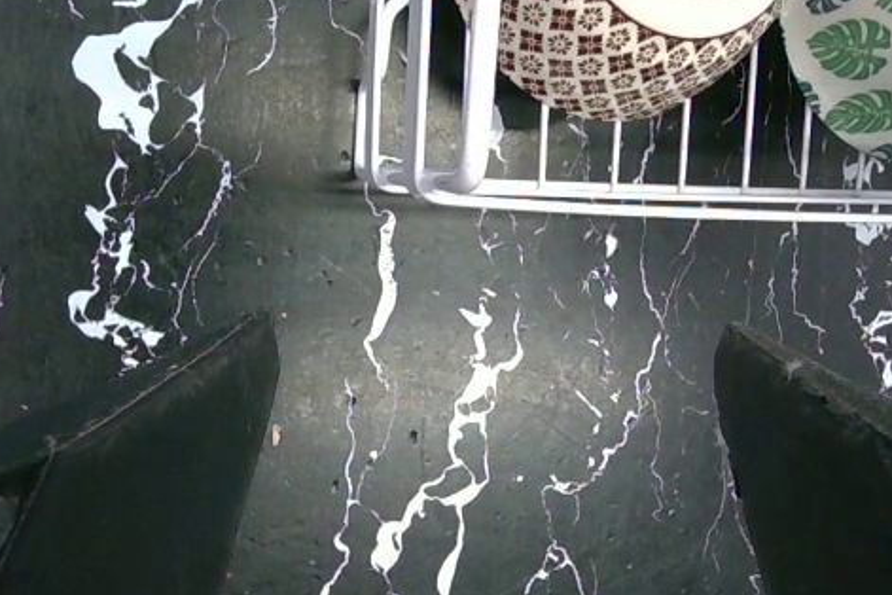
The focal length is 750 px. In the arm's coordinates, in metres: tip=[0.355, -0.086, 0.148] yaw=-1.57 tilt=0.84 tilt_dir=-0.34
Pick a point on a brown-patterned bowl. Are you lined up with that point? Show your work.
Brown-patterned bowl: at (584, 44)
Where the gripper would land if lowered straight down: (374, 259)
Error right in the picture ≈ 0.043 m
Error up in the picture ≈ 0.067 m
Picture right, in the arm's axes = (cos(yaw), sin(yaw)) = (cos(-1.57), sin(-1.57)) = (0.001, -1.000)
Picture up, in the arm's axes = (-sin(yaw), cos(yaw)) = (1.000, 0.001)
Move = error right · picture right + error up · picture up = 0.043 · (0.001, -1.000) + 0.067 · (1.000, 0.001) = (0.067, -0.043) m
New position = tip + move = (0.355, -0.086) + (0.067, -0.043) = (0.422, -0.129) m
Distance to move = √(0.067² + (-0.043)²) = 0.080 m
Lined up (within 0.02 m)? 0.080 ≥ 0.02, so no
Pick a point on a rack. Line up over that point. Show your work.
Rack: at (769, 163)
Where the gripper would land if lowered straight down: (374, 259)
Error right in the picture ≈ 0.172 m
Error up in the picture ≈ 0.036 m
Picture right, in the arm's axes = (cos(yaw), sin(yaw)) = (cos(-1.57), sin(-1.57)) = (0.001, -1.000)
Picture up, in the arm's axes = (-sin(yaw), cos(yaw)) = (1.000, 0.001)
Move = error right · picture right + error up · picture up = 0.172 · (0.001, -1.000) + 0.036 · (1.000, 0.001) = (0.036, -0.172) m
New position = tip + move = (0.355, -0.086) + (0.036, -0.172) = (0.391, -0.258) m
Distance to move = √(0.036² + (-0.172)²) = 0.176 m
Lined up before the move (within 0.02 m)? 0.176 ≥ 0.02, so no
